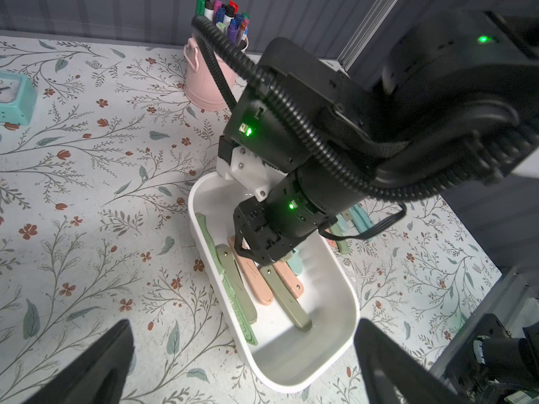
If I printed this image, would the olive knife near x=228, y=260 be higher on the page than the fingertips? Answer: yes
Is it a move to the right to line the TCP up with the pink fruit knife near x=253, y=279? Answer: yes
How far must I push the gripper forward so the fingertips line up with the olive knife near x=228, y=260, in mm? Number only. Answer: 181
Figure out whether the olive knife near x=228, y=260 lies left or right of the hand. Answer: left
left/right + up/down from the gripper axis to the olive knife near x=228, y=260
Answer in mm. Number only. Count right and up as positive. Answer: (-19, -120)
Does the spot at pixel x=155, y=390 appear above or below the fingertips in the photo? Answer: below
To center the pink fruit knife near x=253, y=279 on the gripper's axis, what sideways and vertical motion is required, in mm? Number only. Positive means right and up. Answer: (16, -141)
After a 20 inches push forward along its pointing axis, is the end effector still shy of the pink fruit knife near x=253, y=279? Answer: no
